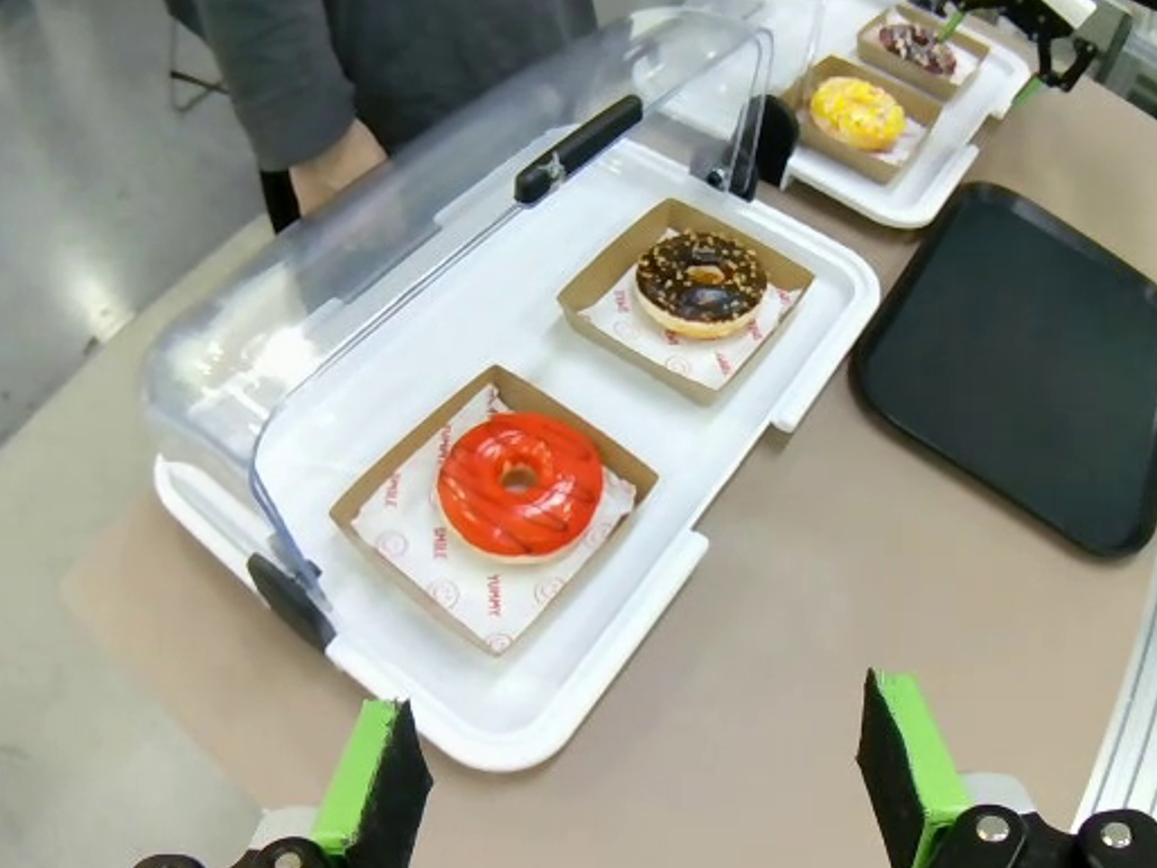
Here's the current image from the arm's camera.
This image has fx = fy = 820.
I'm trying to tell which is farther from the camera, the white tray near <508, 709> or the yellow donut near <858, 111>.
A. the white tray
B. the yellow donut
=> B
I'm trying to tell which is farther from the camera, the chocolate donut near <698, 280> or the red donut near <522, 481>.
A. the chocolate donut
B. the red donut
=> A
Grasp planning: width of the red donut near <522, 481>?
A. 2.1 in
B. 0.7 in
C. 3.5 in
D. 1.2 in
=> C
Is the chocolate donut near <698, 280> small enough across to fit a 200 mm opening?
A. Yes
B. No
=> A
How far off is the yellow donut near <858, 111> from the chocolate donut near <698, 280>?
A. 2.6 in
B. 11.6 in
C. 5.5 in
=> B
